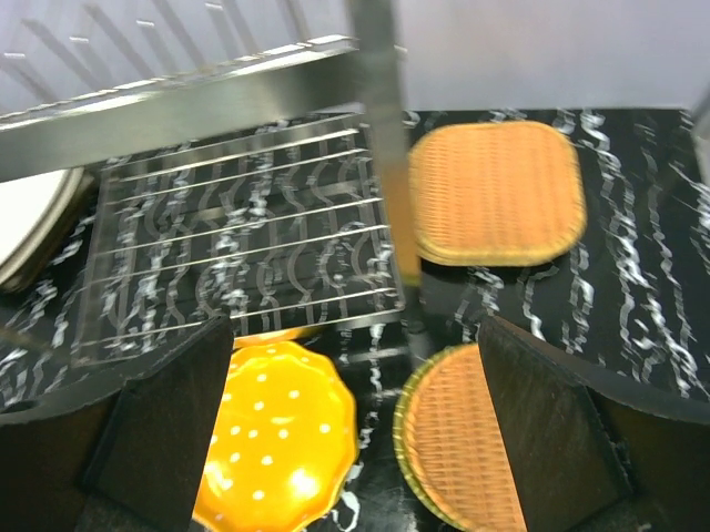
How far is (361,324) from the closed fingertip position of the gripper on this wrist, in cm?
37.1

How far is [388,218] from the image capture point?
1.008 ft

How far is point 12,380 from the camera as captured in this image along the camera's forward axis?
55.8cm

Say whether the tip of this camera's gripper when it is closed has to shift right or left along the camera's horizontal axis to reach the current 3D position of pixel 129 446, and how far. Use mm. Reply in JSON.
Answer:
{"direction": "left", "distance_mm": 43}

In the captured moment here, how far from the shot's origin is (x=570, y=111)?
611 millimetres

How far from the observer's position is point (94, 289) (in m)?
0.60

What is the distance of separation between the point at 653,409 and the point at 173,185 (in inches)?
27.52

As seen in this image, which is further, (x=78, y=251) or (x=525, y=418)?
(x=78, y=251)

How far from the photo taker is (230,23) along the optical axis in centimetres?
56.4

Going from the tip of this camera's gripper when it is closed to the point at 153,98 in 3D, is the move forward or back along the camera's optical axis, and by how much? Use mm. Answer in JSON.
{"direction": "forward", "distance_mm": 46}

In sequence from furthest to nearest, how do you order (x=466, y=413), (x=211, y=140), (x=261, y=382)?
(x=211, y=140)
(x=261, y=382)
(x=466, y=413)

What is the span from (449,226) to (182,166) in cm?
43.1

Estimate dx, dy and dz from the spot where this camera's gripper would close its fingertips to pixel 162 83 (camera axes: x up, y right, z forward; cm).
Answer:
(10.4, -8.7, 4.5)

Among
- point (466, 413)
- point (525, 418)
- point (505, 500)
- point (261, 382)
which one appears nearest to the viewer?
point (525, 418)

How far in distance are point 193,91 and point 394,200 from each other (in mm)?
139

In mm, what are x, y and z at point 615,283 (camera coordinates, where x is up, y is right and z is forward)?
(-14, 293, 493)

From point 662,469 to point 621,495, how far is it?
1.3cm

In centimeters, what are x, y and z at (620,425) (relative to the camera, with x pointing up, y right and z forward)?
(-2.5, 4.2, 7.0)

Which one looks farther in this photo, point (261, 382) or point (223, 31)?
point (223, 31)

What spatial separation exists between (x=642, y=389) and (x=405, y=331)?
0.42 metres

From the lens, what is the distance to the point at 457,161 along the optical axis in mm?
569

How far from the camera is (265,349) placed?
48.5cm

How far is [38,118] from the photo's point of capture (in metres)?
0.20

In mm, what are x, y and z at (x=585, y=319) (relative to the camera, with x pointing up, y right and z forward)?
(-55, 251, 480)

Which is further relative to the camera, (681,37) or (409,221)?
(681,37)

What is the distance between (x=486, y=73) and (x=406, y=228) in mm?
379

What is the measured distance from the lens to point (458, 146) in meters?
0.57
